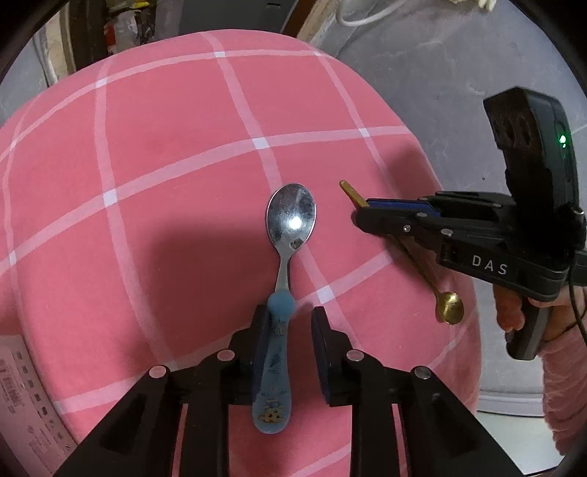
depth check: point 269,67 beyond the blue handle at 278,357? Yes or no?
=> Yes.
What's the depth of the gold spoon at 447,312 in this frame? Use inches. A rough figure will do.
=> Estimated at 6 inches.
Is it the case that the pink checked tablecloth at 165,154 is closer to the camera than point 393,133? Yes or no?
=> Yes.
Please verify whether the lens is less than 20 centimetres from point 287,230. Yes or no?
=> Yes.
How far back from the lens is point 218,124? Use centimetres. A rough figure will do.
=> Close to 13 centimetres.
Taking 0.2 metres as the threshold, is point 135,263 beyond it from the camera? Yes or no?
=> No.
